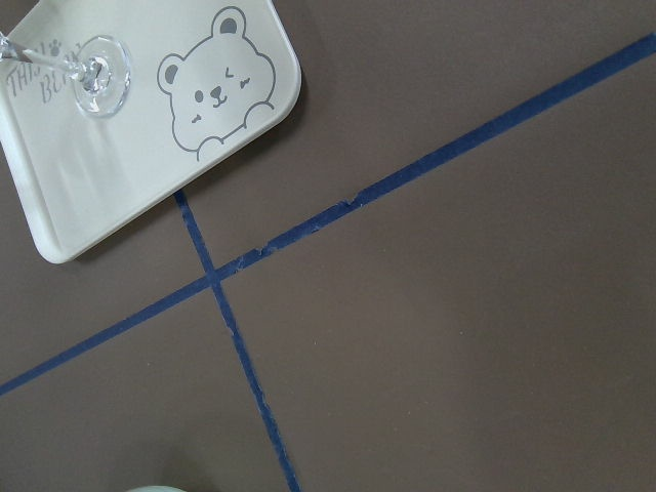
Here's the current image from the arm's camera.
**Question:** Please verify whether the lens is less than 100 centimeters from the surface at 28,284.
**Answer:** Yes.

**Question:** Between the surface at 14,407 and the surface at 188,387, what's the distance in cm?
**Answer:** Approx. 24.0 centimeters.

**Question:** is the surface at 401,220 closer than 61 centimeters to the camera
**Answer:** Yes.

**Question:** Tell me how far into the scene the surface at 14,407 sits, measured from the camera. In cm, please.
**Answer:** Approx. 49.3 centimeters.

